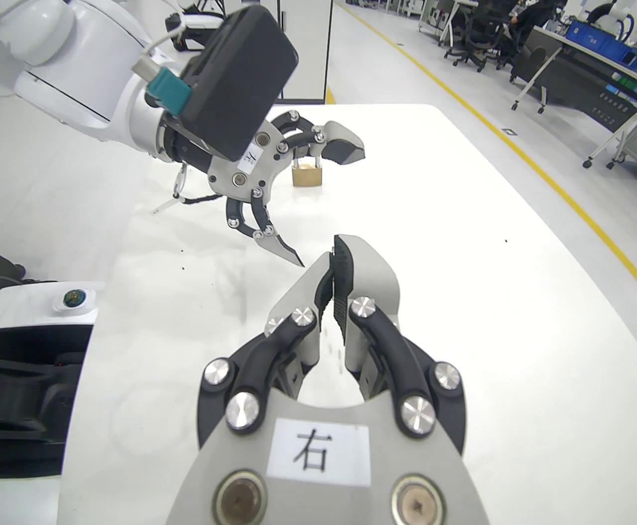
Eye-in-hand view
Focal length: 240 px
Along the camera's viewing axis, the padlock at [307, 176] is 35.3 centimetres out.
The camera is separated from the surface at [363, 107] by 54.3 centimetres.
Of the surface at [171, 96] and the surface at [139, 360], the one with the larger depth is the surface at [139, 360].
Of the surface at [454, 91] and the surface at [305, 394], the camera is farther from the surface at [454, 91].
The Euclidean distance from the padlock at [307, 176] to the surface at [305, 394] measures 28.0 centimetres.
